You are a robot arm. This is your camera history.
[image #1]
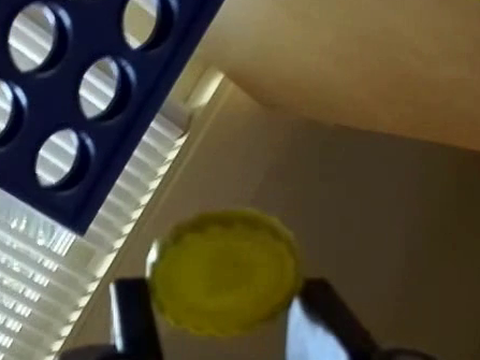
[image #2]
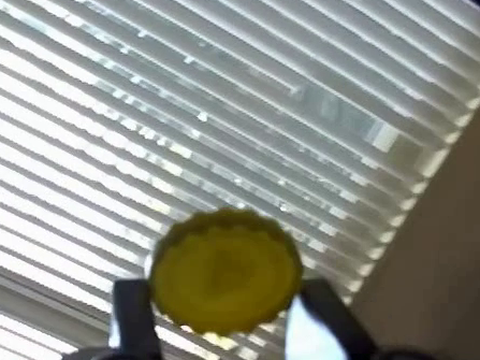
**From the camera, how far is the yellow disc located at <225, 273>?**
15.8 cm.

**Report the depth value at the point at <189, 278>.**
15.7 cm.

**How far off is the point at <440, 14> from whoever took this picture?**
91.8 cm.

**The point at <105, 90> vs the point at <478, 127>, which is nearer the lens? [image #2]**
The point at <105, 90>.

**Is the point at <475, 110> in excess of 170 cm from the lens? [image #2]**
Nope.

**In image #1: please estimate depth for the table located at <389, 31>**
63.5 cm.

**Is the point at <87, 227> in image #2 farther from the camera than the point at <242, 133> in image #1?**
Nope.

